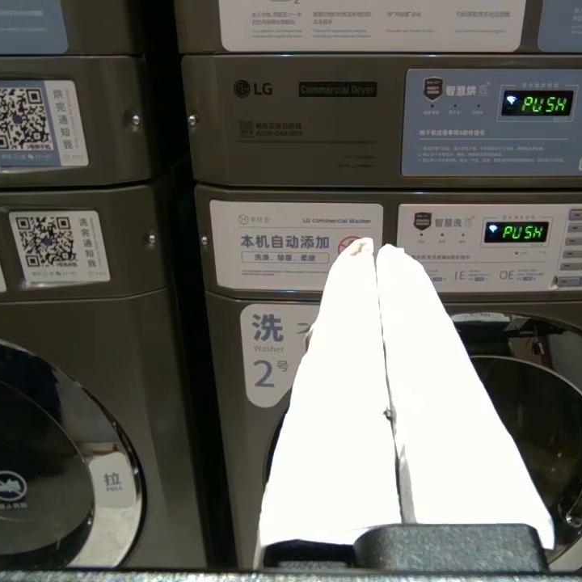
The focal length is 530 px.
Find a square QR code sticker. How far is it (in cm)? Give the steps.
Location: (57, 237)
Opposite edges: (16, 247), (103, 246)
Apparent size = sqrt((103 - 16)^2 + (247 - 246)^2) = 87 px
True size ≈ 9.6 cm
Depth = focal length * true size / apparent size = 530 * 9.6 / 87 = 58.5 cm
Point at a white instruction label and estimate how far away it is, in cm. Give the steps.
Location: (280, 239)
Opposite edges: (295, 290), (296, 203)
Apparent size = sqrt((296 - 295)^2 + (290 - 203)^2) = 87 px
True size ≈ 10.2 cm
Depth = focal length * true size / apparent size = 530 * 10.2 / 87 = 62.1 cm
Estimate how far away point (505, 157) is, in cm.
54.5
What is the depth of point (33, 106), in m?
0.533
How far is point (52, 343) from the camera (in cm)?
65.5
